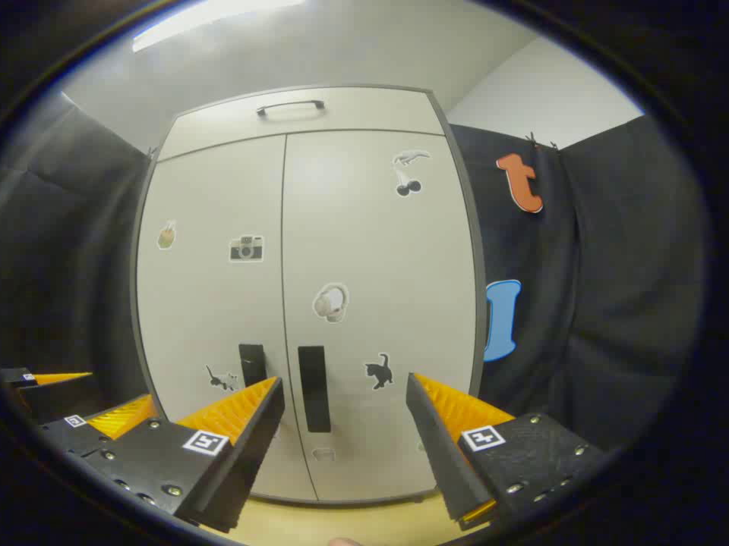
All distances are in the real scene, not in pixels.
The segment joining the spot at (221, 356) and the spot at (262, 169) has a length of 26.7 cm.
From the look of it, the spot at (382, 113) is 28.2 cm from the camera.
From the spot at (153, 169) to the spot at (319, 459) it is 56.4 cm.
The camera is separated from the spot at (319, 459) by 24.1 cm.
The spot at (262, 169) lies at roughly 26.1 cm from the camera.
